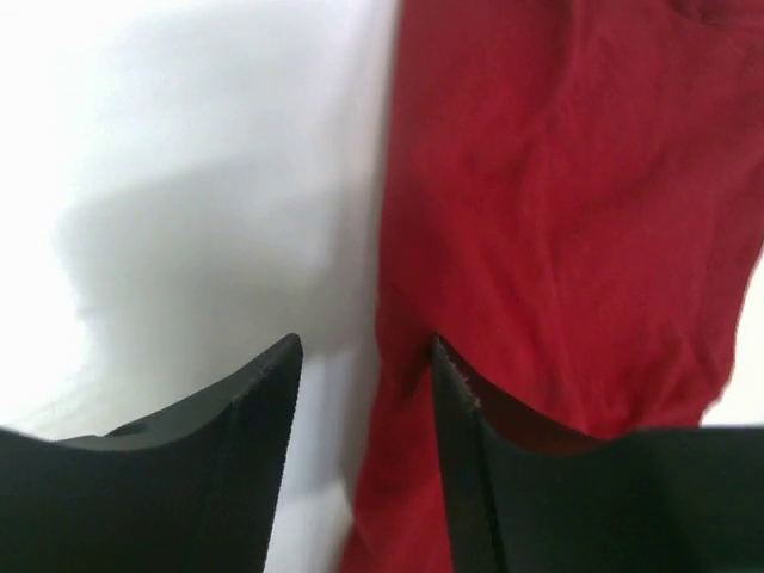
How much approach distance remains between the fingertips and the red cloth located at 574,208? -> 5.9cm forward.
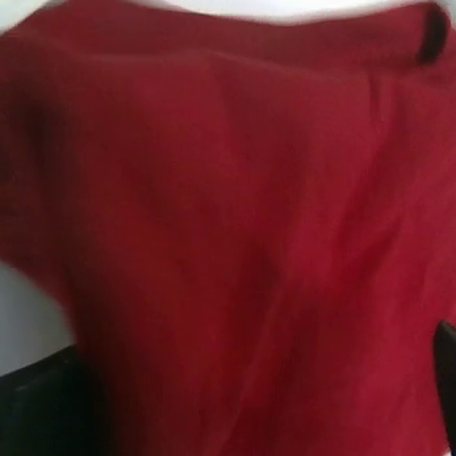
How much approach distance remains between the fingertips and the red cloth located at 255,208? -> 2.7cm forward.
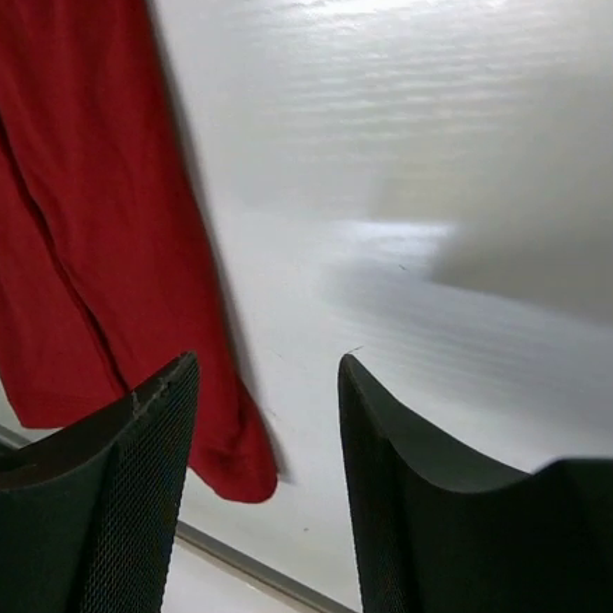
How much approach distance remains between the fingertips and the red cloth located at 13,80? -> 10.8cm forward.
